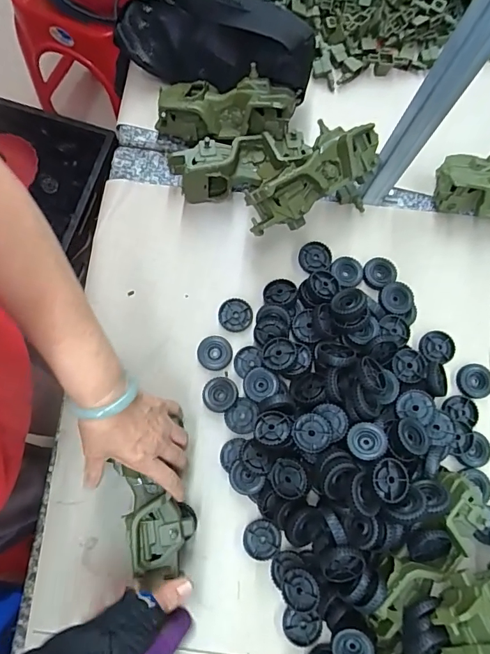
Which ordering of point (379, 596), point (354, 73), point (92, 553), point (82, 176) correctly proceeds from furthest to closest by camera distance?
point (82, 176), point (354, 73), point (92, 553), point (379, 596)

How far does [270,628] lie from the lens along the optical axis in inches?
19.23

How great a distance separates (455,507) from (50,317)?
0.443 m

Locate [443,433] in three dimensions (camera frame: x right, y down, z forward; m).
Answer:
(0.236, 0.127, 0.517)

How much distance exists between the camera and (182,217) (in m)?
0.609

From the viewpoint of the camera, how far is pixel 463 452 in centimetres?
53.9

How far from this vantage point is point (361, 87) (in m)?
0.683

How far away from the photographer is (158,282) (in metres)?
0.578

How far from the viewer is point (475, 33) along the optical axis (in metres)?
0.381

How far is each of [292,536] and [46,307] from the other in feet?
1.176

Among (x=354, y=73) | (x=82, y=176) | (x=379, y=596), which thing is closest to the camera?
(x=379, y=596)

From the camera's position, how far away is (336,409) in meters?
0.497

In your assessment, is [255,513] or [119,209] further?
[119,209]

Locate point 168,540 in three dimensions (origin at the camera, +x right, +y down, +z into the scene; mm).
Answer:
(-81, 226, 445)

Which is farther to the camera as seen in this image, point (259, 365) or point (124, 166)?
point (124, 166)

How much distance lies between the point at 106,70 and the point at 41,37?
0.177 meters

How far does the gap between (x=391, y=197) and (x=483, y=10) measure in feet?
0.889

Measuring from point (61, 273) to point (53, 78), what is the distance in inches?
46.38

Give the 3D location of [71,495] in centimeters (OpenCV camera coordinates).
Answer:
(-21.1, 20.5, 51.1)

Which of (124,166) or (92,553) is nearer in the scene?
(92,553)

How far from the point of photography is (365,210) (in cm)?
61.9

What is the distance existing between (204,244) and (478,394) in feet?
1.358

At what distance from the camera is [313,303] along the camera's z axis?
0.562 meters
